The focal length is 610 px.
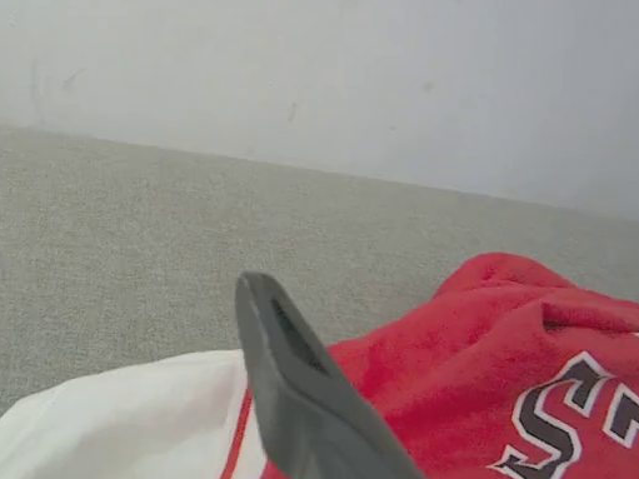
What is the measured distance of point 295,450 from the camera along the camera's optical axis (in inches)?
3.27

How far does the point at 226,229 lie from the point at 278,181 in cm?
9.4

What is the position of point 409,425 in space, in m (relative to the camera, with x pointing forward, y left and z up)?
(0.251, -0.033, -0.071)

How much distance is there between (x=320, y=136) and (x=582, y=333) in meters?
0.445

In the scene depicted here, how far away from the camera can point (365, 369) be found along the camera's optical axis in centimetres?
27.1

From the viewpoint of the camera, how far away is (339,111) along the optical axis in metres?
0.665

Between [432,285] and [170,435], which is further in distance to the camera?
[432,285]

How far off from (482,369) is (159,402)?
12.2 cm

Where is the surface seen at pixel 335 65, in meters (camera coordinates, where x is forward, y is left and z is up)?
(0.638, -0.014, 0.172)

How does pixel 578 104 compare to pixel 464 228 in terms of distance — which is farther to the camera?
pixel 578 104

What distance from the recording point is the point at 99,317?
0.273 m

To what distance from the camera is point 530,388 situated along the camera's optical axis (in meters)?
0.260

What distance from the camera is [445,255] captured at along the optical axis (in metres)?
0.423

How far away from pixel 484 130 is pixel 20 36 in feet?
1.596

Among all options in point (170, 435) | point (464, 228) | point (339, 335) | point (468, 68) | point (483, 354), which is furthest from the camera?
point (468, 68)

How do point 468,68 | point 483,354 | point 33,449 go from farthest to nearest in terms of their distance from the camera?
1. point 468,68
2. point 483,354
3. point 33,449

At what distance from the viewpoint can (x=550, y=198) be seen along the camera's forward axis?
0.776 metres

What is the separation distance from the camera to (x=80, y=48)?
1.866 ft

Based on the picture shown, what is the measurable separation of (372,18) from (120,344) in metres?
0.462

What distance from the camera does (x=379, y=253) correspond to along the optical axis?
400 mm

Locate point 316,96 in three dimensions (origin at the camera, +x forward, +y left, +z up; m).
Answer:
(0.651, 0.004, 0.145)

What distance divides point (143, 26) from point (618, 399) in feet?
1.621

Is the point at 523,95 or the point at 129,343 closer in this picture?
the point at 129,343
